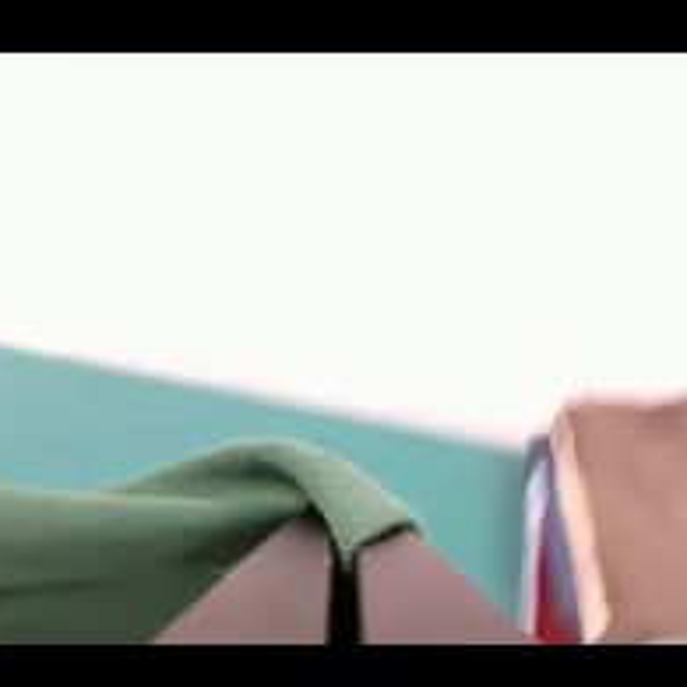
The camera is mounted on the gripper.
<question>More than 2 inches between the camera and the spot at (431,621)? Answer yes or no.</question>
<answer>Yes.</answer>
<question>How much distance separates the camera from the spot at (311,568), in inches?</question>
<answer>Estimated at 4.9 inches.</answer>
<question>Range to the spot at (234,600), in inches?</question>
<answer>It's about 4.4 inches away.</answer>
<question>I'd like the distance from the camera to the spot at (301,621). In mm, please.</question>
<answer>Maybe 108 millimetres.</answer>
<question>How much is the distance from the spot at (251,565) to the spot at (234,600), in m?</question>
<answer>approx 0.013 metres</answer>
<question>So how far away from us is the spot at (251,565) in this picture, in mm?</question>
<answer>The spot at (251,565) sits about 125 millimetres away.</answer>
